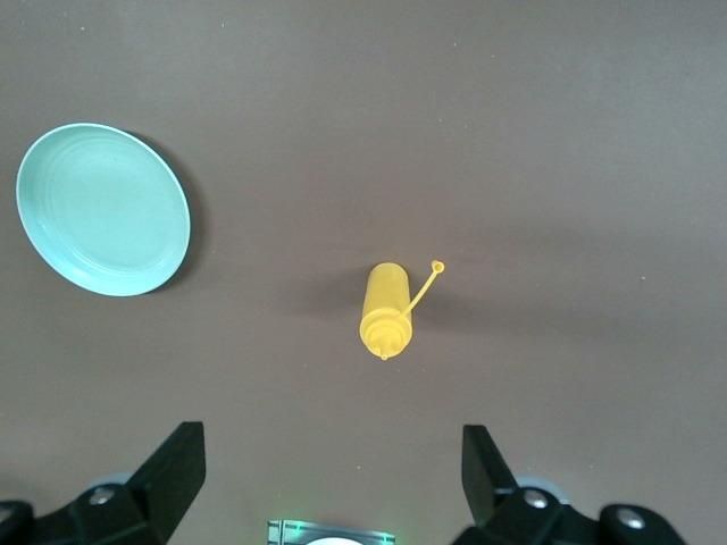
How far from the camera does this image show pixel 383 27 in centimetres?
44.2

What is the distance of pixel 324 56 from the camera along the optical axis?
453mm

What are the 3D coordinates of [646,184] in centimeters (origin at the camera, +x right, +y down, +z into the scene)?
(30.9, -9.9, 48.0)

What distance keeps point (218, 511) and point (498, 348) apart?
19.59 inches

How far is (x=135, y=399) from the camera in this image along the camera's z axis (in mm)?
611

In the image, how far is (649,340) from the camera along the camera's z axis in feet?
1.78

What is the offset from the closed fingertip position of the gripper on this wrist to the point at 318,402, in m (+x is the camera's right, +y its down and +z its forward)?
(-0.054, 0.115, 0.434)

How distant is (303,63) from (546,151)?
27.6cm

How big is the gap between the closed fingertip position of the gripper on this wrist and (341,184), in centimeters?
37.0

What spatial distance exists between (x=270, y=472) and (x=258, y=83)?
529 millimetres

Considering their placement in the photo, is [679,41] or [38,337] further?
[38,337]

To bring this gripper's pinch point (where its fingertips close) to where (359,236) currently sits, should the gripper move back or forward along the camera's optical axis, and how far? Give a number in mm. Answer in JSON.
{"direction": "forward", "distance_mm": 352}

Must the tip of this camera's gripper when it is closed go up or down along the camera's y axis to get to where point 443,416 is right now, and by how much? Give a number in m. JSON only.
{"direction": "down", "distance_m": 0.133}

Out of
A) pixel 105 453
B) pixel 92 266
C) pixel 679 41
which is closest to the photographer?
pixel 679 41

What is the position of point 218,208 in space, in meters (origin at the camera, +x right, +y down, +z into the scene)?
(-0.173, -0.077, 0.514)

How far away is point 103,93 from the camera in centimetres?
47.7

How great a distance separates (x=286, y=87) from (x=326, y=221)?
0.15 meters

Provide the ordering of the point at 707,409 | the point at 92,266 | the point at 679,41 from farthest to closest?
the point at 707,409 → the point at 92,266 → the point at 679,41

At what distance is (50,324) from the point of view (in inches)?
22.75

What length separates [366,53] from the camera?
45.1 cm

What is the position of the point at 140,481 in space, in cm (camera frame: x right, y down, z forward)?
(-5.9, 5.4, 11.3)

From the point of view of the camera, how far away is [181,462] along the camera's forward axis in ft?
0.43

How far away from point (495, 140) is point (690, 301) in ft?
1.02

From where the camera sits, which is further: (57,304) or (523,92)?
(57,304)

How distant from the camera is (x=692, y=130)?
0.46 m

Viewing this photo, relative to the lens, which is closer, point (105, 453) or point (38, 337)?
point (38, 337)

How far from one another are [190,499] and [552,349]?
507mm
